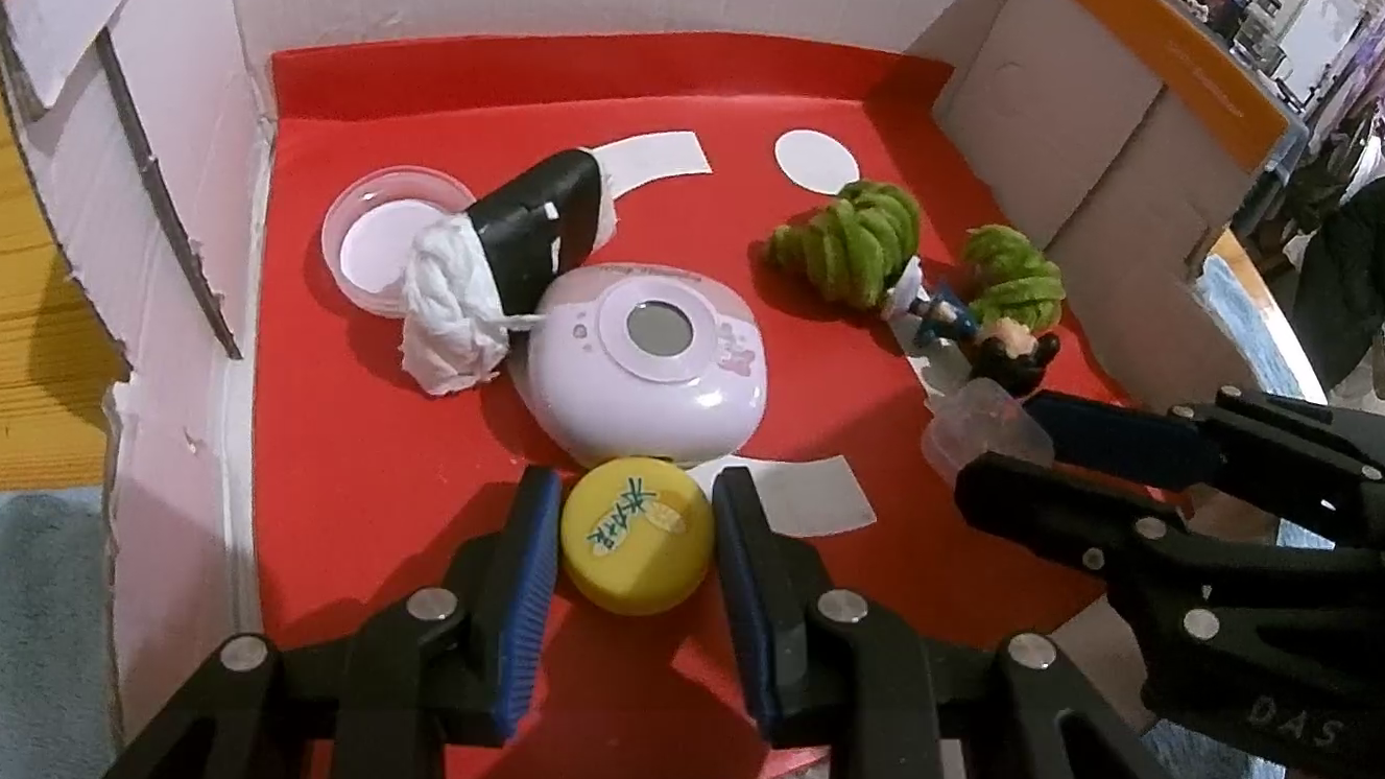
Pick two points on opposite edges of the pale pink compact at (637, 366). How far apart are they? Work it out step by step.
True size ≈ 4.1 cm
Endpoints: (637, 264), (637, 455)
Size in pixels = 455 - 264 = 191 px
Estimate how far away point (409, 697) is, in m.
0.061
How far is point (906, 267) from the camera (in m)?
0.165
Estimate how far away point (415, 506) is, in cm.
12.3
